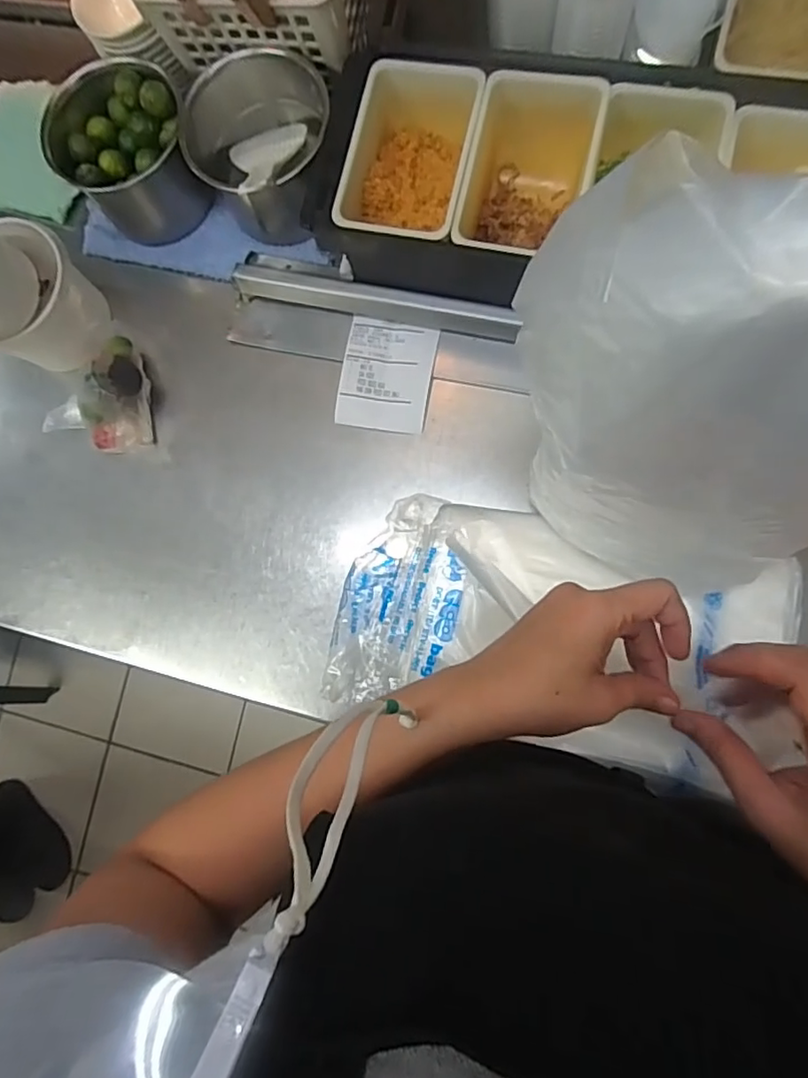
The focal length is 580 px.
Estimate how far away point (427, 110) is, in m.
0.423
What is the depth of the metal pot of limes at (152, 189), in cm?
50.6
